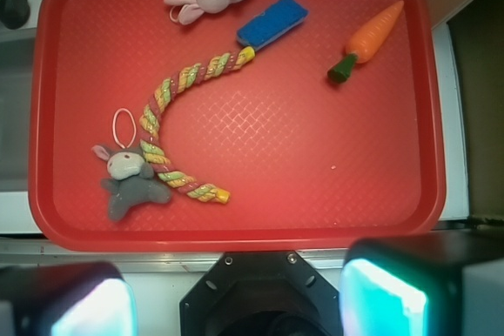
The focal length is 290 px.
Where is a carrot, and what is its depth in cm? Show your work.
Position in the image: (371, 36)
Opposite edges: (356, 32), (378, 49)
Apparent size = √((378 - 356)² + (49 - 32)²) = 28 px
Actual size ≈ 2.9 cm
Depth = focal length × actual size / apparent size = 290 × 2.9 / 28 = 30.0 cm
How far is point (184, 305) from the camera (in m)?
0.266
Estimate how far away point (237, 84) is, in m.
0.296
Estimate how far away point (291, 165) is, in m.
0.293
